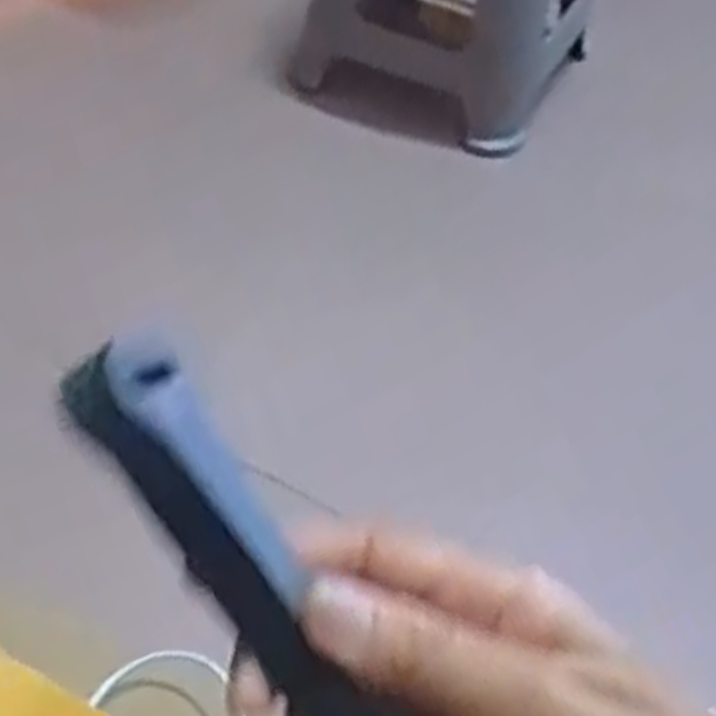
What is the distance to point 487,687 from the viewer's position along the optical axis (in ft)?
0.847

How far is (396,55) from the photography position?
1.478 m

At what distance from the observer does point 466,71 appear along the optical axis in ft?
4.723

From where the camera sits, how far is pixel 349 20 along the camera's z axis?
1483 mm

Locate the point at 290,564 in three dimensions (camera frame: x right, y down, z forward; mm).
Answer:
(-16, 48, 273)

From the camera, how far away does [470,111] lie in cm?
147.7

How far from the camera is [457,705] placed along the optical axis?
259mm

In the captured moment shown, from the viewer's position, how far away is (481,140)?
4.962 feet

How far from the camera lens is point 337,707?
27.0 cm

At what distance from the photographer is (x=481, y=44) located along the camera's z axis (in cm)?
143.5
